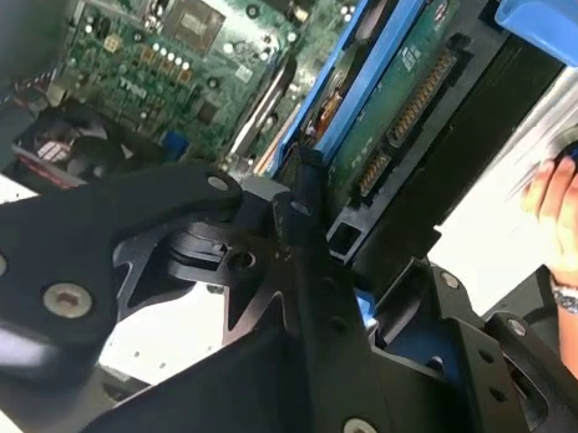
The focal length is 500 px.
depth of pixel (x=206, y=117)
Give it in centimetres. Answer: 47.5 centimetres.
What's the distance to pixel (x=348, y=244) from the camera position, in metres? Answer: 0.129 metres.
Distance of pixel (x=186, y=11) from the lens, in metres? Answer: 0.424 metres.
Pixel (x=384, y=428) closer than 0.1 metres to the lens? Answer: Yep.
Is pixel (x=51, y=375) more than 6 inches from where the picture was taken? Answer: Nope.
